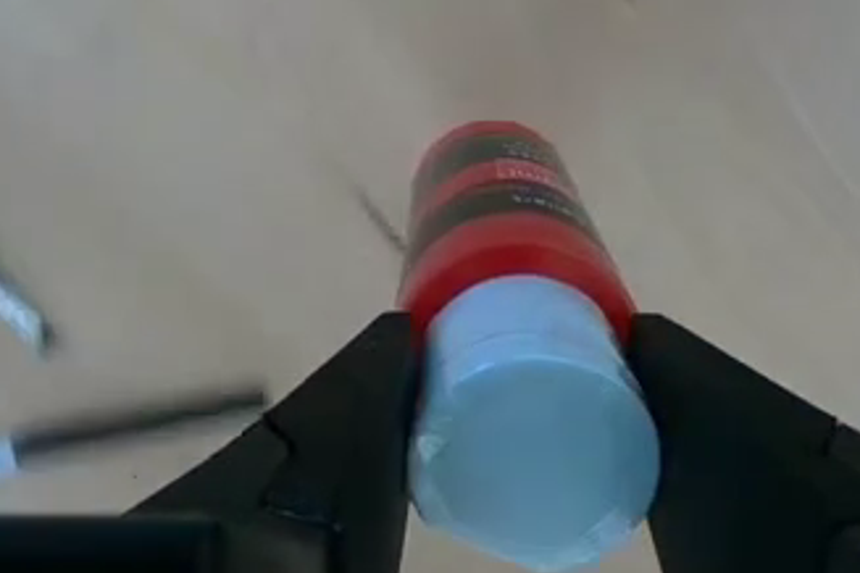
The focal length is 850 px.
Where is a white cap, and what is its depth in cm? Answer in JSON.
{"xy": [532, 456], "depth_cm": 8.7}
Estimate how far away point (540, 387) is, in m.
0.09
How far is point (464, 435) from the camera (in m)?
0.09
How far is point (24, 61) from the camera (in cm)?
22.0
